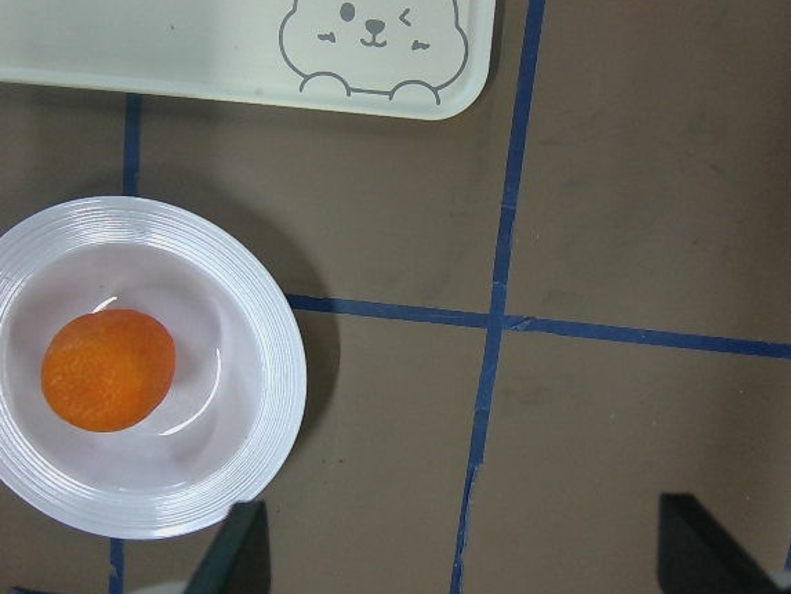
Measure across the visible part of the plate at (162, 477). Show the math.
Actual size ≈ 22.4 cm
Edges: (136, 198), (136, 538)
Size in pixels = 538 - 198 = 340 px
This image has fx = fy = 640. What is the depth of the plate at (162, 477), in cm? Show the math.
Distance from the camera = focal length · actual size / size in pixels = 640 · 22.4 / 340 = 42.2 cm
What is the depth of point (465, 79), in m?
0.398
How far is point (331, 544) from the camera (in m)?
0.458
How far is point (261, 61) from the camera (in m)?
0.397
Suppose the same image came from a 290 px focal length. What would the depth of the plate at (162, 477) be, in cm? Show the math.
Distance from the camera = focal length · actual size / size in pixels = 290 · 22.4 / 340 = 19.1 cm
